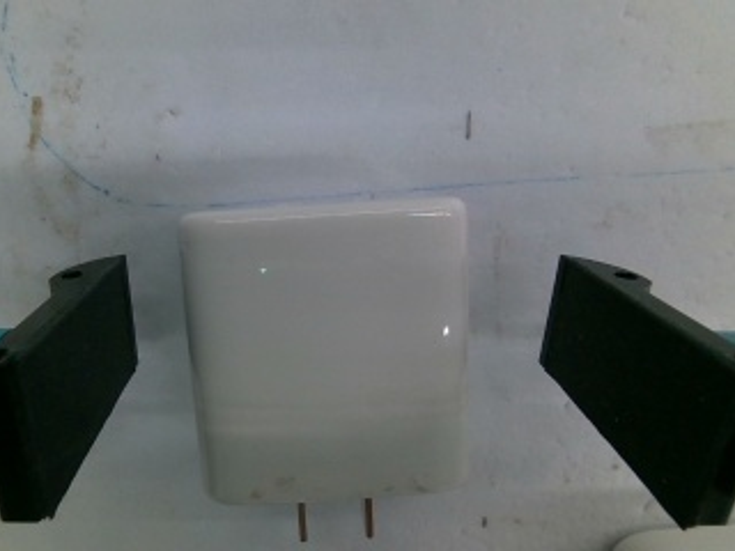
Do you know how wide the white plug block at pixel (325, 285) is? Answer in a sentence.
The white plug block at pixel (325, 285) is roughly 1.7 inches across.

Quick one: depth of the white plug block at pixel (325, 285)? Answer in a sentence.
The z-distance from the camera to the white plug block at pixel (325, 285) is 3.0 inches.

